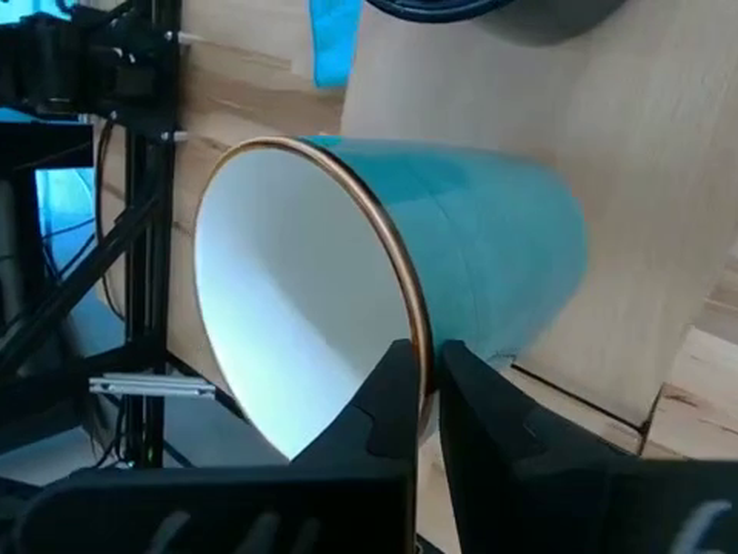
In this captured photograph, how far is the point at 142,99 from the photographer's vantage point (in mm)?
556

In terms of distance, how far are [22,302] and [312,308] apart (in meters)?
0.917

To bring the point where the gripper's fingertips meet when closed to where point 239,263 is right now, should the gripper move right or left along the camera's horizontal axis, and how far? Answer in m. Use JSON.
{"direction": "left", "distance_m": 0.051}

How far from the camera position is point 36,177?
0.824 m

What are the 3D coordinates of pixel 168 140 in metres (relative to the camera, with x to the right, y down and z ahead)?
(-0.231, -0.157, 0.580)

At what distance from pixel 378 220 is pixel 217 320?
0.232 feet

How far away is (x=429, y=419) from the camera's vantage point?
9.3cm

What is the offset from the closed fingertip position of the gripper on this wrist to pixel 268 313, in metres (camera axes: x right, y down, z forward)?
(-0.044, -0.008, 0.038)

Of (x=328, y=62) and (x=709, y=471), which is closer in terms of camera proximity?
(x=709, y=471)

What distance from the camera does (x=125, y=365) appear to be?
0.679 meters

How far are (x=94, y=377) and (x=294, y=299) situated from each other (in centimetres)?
61.0

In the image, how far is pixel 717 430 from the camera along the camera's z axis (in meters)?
0.332

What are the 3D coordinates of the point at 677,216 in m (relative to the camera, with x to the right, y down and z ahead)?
(0.123, -0.024, 0.194)

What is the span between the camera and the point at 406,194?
11.1 cm

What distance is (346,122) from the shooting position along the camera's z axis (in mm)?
278

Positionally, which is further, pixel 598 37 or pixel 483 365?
pixel 598 37

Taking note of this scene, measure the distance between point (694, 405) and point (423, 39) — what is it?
30.2cm

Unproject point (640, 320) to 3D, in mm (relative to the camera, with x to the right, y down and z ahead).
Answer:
(117, 19, 210)

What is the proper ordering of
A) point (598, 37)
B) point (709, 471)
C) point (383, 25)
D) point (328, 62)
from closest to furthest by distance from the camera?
point (709, 471)
point (598, 37)
point (383, 25)
point (328, 62)

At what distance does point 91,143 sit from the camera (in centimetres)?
84.5

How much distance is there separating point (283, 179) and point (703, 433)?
1.167ft

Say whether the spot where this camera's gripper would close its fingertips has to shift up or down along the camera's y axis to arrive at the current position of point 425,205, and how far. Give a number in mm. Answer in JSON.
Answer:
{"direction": "up", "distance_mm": 35}

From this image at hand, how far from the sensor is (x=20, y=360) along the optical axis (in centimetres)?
56.3

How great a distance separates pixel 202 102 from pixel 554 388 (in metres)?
0.492

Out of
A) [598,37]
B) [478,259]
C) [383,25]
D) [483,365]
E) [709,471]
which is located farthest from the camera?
[383,25]

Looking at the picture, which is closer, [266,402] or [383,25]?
[266,402]

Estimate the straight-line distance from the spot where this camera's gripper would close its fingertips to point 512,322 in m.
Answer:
0.040
